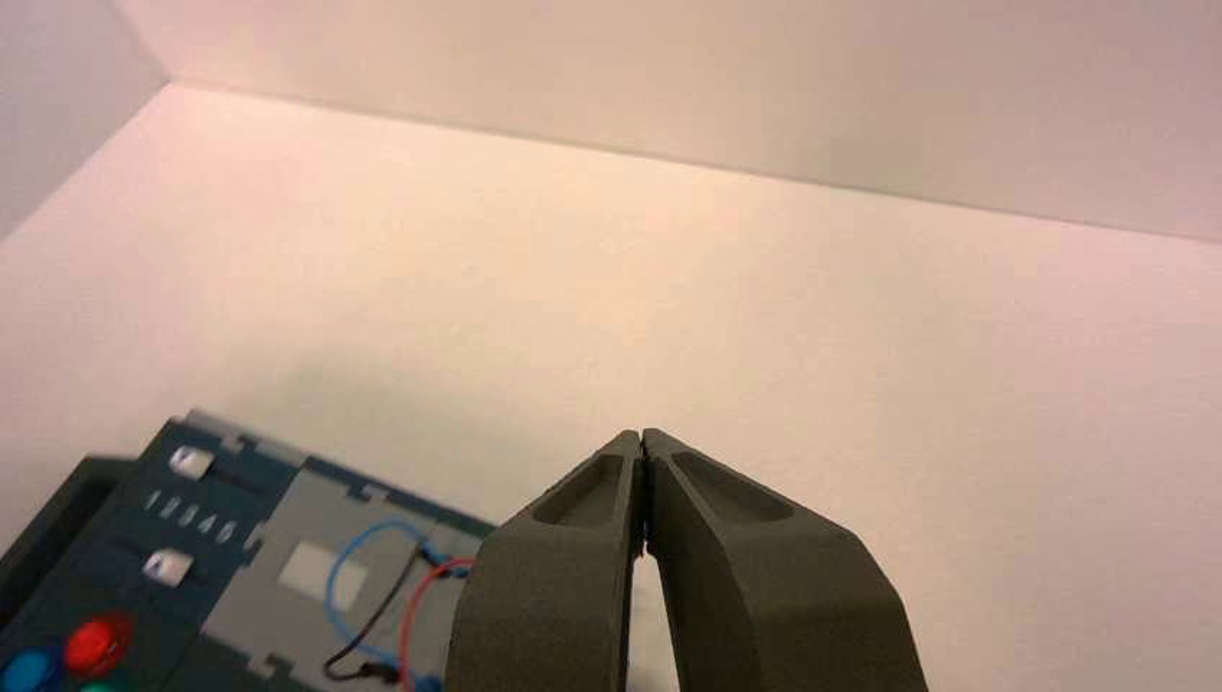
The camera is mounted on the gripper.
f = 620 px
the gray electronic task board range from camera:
36 centimetres
